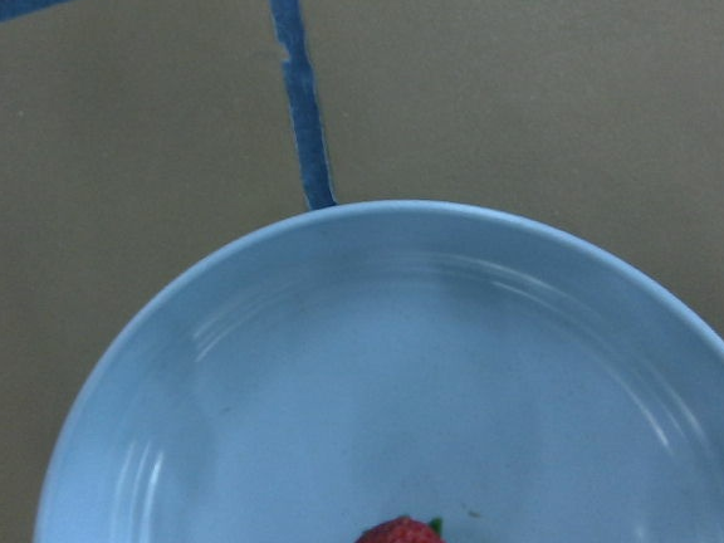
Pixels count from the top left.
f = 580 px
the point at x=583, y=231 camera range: 17 cm.
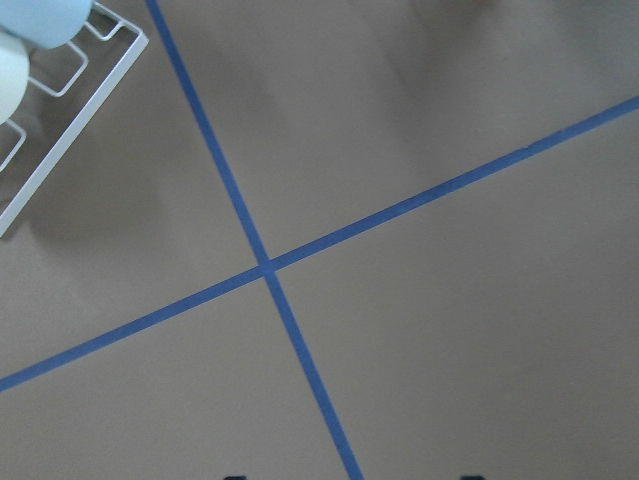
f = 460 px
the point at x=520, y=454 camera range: 34 cm.
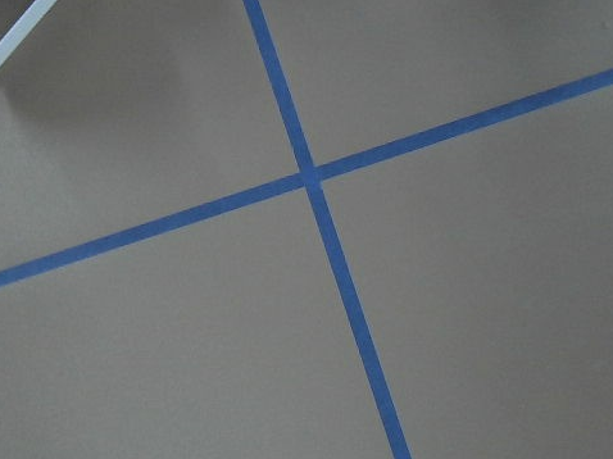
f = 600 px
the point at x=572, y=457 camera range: 34 cm.
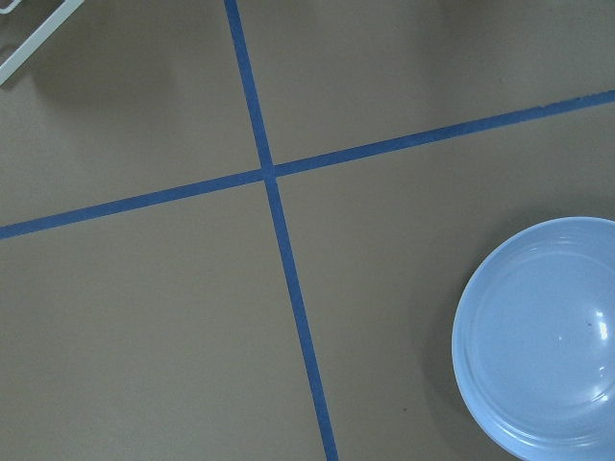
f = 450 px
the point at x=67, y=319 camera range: 38 cm.
